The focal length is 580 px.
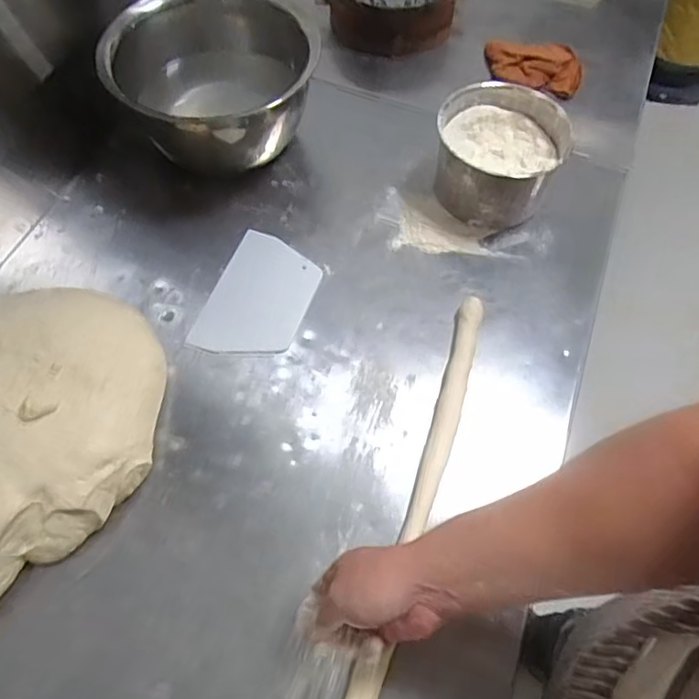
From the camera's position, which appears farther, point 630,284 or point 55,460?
point 630,284

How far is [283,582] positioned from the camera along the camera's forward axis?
1.963 ft

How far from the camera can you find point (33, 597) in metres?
0.585

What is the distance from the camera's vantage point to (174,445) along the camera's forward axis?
66.0cm

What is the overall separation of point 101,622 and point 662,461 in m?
0.525

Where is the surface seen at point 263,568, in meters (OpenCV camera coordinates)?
(-0.088, 0.225, 0.606)

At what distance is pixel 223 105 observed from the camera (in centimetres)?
92.7

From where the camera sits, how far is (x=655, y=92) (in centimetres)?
226.5

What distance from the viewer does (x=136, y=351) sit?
0.675 meters

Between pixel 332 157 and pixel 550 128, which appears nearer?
pixel 550 128

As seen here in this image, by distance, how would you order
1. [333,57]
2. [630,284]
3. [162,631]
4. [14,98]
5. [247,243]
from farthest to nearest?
[630,284] → [333,57] → [14,98] → [247,243] → [162,631]

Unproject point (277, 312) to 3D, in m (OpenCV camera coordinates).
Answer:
(-0.093, -0.048, 0.745)

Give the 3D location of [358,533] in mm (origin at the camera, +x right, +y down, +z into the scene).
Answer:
(10, 194, 619)

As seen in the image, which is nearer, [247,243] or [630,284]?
[247,243]

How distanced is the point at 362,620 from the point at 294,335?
1.210 ft

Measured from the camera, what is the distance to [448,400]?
68.3 centimetres

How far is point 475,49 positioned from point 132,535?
38.57 inches

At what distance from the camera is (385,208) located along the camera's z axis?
82.4 centimetres

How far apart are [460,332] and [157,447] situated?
387 millimetres

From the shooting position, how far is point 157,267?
0.792 metres

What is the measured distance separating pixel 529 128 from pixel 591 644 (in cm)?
66.0

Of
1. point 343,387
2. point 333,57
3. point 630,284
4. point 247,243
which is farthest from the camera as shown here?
point 630,284

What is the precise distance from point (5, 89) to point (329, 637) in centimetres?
90.7
